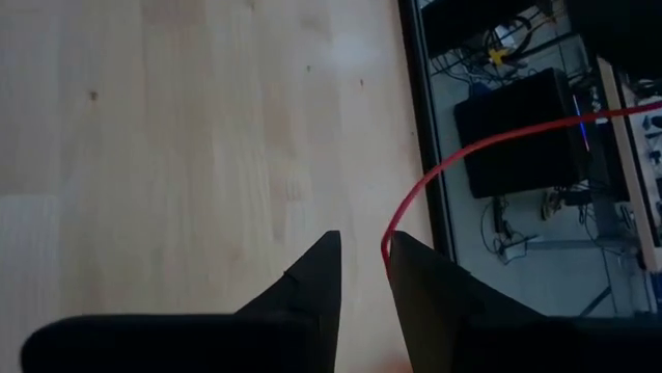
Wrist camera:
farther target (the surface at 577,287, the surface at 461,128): The surface at 577,287.
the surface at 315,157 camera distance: 0.31 metres.
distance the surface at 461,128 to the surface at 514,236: 0.95 metres.
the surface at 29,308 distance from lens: 0.17 metres.
